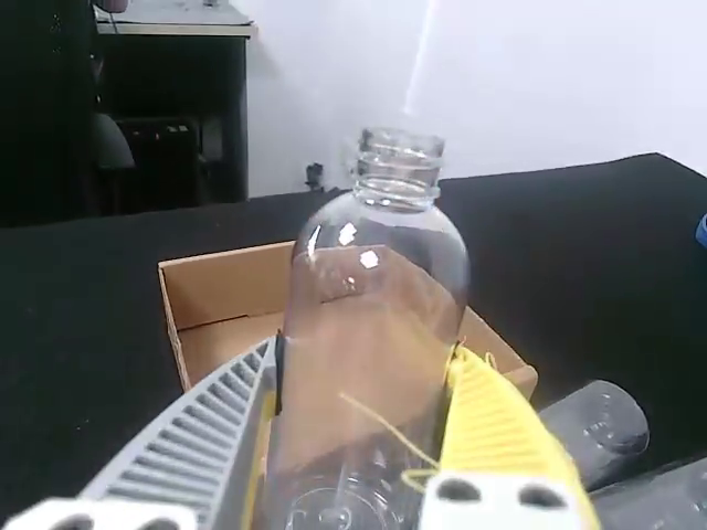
Prompt: Which object, the bottle near (370, 320) or the spot at pixel (280, 77), has more distance to the camera?
Response: the spot at pixel (280, 77)

Prompt: Which object, the spot at pixel (199, 328) or the spot at pixel (315, 154), has more distance to the camera?
Response: the spot at pixel (315, 154)

Prompt: Which object, the spot at pixel (355, 252) or the spot at pixel (658, 362), has more distance to the camera?
Response: the spot at pixel (658, 362)

Prompt: Which object, the spot at pixel (344, 407) or the spot at pixel (568, 104), has more distance to the camera?
Response: the spot at pixel (568, 104)

